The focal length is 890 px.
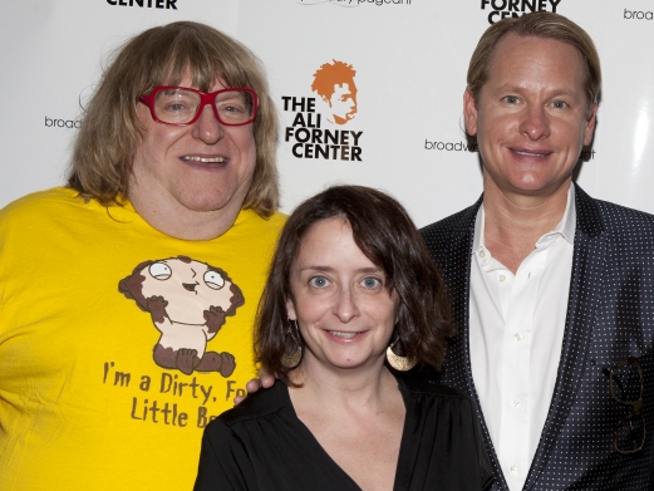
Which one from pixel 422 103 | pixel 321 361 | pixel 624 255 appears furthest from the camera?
pixel 422 103

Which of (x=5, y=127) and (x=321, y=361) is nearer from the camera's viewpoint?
(x=321, y=361)

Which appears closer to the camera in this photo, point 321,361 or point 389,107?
point 321,361

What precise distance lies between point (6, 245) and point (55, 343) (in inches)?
12.1

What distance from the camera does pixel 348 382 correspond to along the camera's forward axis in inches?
79.9

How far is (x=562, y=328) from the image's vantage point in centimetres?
238

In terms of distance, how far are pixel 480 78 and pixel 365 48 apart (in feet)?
2.31

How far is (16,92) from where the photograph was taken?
3270 mm

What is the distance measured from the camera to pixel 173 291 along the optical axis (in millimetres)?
2315

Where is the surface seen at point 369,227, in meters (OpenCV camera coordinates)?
(0.10, -0.04, 1.98)

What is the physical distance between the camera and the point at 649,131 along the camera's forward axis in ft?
10.3

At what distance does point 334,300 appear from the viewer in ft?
6.39

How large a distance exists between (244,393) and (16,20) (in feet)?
5.91

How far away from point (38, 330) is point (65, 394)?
0.18 meters

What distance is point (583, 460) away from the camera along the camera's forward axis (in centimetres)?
227

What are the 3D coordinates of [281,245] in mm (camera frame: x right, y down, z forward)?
(-106, 0, 2091)

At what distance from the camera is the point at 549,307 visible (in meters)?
2.41

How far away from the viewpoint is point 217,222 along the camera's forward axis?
2.49 metres

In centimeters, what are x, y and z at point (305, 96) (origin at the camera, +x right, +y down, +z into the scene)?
(-8, -54, 323)

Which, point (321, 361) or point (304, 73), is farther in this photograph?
point (304, 73)

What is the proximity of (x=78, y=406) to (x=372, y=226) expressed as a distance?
2.88 feet

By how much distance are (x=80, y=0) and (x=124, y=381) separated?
5.45ft

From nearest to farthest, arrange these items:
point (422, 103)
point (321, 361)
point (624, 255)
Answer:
1. point (321, 361)
2. point (624, 255)
3. point (422, 103)
